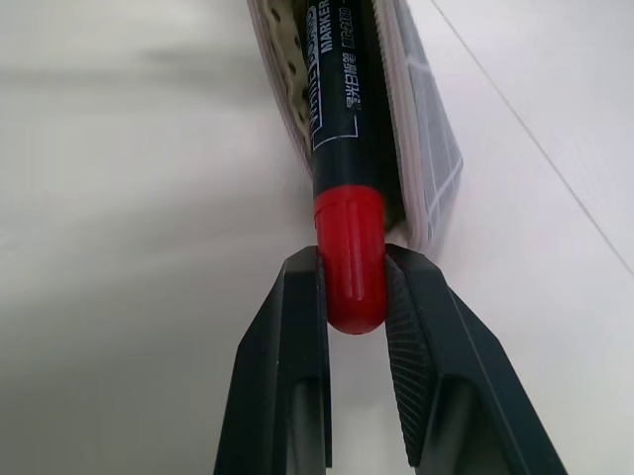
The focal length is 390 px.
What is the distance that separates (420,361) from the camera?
6.4 cm

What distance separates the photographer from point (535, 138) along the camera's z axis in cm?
24.9

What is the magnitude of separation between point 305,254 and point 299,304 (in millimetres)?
21

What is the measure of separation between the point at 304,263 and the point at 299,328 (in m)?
0.021

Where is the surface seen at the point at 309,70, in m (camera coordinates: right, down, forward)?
(-0.001, -0.047, 0.111)

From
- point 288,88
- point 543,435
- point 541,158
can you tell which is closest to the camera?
point 543,435

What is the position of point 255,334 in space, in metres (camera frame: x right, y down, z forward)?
(-0.010, 0.017, 0.067)

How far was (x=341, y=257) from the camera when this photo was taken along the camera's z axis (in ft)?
0.288

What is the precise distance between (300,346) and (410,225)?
0.056m

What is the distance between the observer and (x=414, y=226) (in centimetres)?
10.5

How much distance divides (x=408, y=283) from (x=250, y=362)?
33mm

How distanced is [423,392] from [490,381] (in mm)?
10

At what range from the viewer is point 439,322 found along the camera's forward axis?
0.216 ft

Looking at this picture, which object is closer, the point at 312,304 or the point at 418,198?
the point at 312,304

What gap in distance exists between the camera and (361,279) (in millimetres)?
86

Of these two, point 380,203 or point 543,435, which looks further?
point 380,203

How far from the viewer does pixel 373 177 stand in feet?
0.317

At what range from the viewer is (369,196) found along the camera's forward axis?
3.67 inches

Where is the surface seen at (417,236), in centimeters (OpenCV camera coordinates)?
(2.9, 0.0, 10.6)

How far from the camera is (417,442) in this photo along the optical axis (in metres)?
0.068

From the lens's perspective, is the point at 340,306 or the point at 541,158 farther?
the point at 541,158

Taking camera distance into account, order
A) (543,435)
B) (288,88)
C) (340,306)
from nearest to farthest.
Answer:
(543,435) → (340,306) → (288,88)
